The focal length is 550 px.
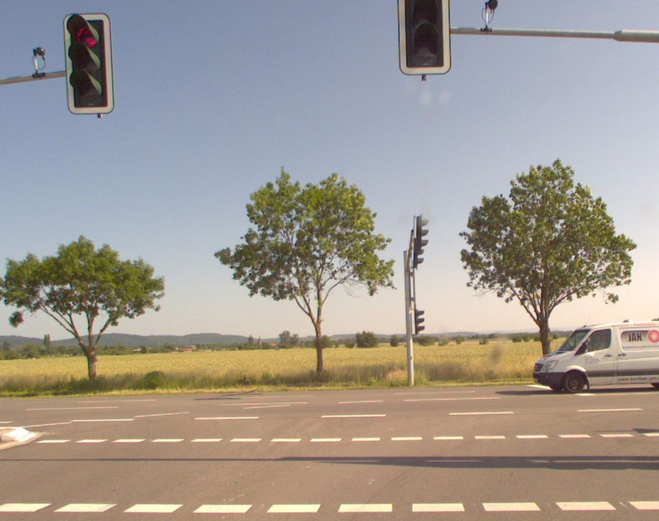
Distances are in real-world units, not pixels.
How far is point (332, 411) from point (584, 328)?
9.67m

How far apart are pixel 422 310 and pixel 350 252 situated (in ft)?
25.8

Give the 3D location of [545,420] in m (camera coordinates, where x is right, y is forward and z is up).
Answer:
(4.40, 10.37, -3.16)

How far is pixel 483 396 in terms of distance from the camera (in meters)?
16.4

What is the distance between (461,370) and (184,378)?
17.2m

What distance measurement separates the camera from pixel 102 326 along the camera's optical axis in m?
36.5

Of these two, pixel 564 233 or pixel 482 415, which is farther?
pixel 564 233

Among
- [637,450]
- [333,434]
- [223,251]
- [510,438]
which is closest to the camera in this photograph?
[637,450]

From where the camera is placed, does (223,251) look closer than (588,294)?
Yes

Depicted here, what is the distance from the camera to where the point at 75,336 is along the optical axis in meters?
35.4

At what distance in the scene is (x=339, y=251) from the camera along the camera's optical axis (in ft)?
112

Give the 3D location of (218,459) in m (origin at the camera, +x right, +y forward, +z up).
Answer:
(-1.56, 7.67, -2.78)

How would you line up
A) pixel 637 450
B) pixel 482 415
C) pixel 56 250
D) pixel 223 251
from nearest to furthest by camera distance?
1. pixel 637 450
2. pixel 482 415
3. pixel 223 251
4. pixel 56 250

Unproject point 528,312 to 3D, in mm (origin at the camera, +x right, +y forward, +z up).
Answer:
(12559, 33116, -3161)

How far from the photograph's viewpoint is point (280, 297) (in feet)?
125

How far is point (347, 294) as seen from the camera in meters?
32.7

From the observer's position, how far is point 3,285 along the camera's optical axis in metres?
34.4

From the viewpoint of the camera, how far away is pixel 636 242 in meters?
32.0

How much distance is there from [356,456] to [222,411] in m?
7.91

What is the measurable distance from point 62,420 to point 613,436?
12.4 metres

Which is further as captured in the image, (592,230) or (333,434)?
(592,230)

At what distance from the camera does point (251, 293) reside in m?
35.9

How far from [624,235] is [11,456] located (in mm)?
32093
